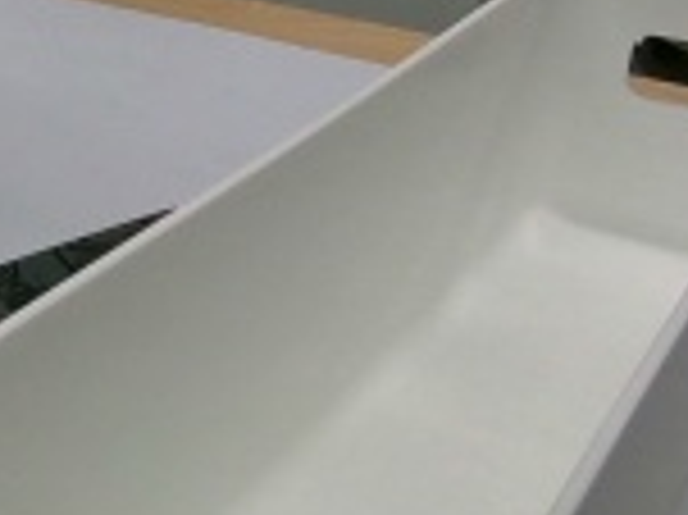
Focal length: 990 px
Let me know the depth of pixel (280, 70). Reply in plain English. From the viewpoint of this photo, pixel (280, 70) is 50.4 cm away.
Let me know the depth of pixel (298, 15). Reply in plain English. From the viewpoint of this photo, pixel (298, 15) is 62.3 cm away.
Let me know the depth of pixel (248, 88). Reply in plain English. From the viewpoint of this photo, pixel (248, 88) is 48.3 cm away.
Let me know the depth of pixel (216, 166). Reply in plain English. From the viewpoint of this photo, pixel (216, 166) is 41.7 cm away.
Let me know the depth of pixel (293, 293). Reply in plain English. From the viewpoint of this photo, pixel (293, 293) is 25.2 cm away.
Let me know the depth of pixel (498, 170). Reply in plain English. From the viewpoint of this photo, pixel (498, 170) is 34.3 cm away.
